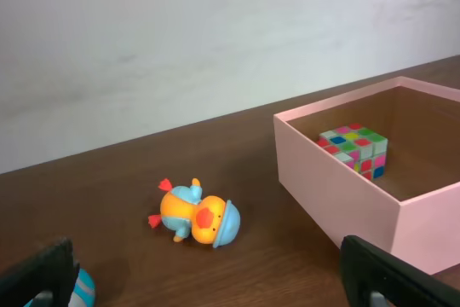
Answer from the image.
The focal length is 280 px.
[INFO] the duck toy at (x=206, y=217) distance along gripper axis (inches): 6.4
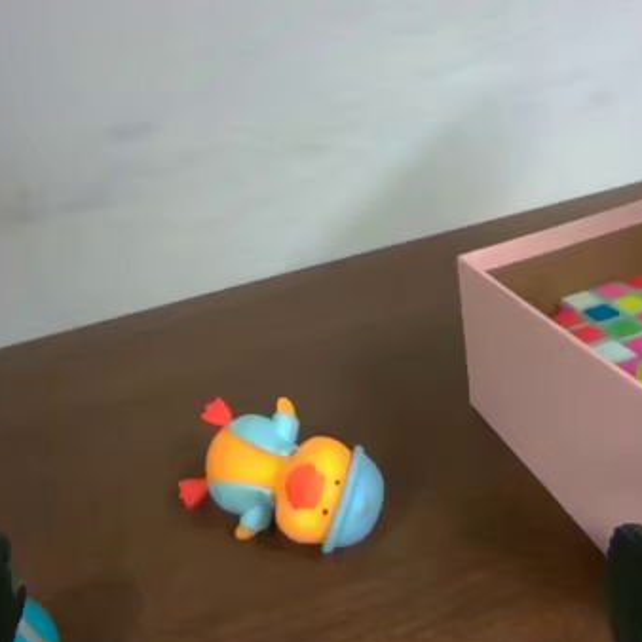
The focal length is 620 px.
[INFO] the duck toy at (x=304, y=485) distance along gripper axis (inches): 6.4
